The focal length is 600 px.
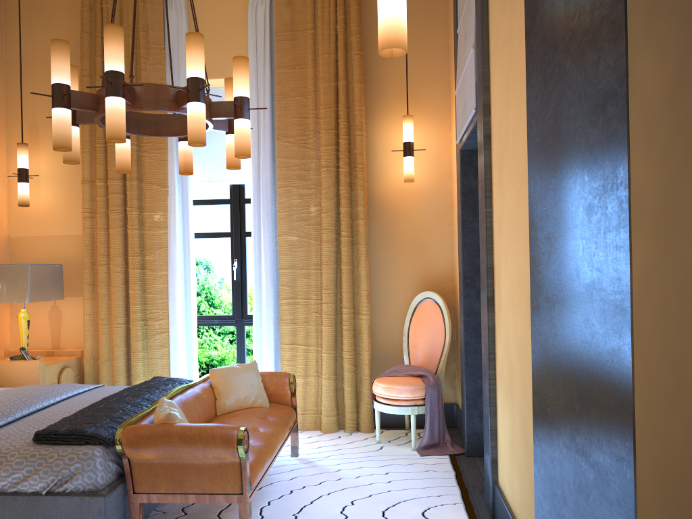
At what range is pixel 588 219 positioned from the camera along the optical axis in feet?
3.15

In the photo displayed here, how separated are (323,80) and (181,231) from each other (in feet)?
5.68

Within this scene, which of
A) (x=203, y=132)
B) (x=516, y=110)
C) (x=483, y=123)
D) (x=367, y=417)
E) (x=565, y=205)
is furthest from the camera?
(x=367, y=417)

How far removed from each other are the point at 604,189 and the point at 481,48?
99.2 inches

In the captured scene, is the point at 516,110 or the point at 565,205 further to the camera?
the point at 516,110

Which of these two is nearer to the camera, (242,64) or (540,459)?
(540,459)

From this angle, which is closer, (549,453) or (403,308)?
(549,453)

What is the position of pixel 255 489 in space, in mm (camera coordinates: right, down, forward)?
(-447, 1070, 2948)

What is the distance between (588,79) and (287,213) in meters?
4.11

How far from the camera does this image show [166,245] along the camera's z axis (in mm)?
5047

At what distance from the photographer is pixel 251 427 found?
3596mm

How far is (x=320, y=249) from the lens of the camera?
4961mm

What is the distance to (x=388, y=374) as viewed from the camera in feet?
15.2

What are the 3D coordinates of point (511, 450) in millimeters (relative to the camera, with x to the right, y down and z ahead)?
(766, 826, 2776)

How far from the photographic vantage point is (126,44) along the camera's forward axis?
5.02 meters

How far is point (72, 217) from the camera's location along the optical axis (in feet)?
17.3

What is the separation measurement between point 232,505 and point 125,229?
2.66 meters

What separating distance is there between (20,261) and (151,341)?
1424mm

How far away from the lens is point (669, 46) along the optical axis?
0.68 metres

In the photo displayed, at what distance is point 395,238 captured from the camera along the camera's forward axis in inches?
199

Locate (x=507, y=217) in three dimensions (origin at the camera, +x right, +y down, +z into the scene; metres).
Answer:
(0.74, -0.25, 2.76)

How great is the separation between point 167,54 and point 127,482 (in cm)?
364

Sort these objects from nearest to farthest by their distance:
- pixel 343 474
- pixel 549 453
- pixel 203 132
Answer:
pixel 549 453
pixel 203 132
pixel 343 474
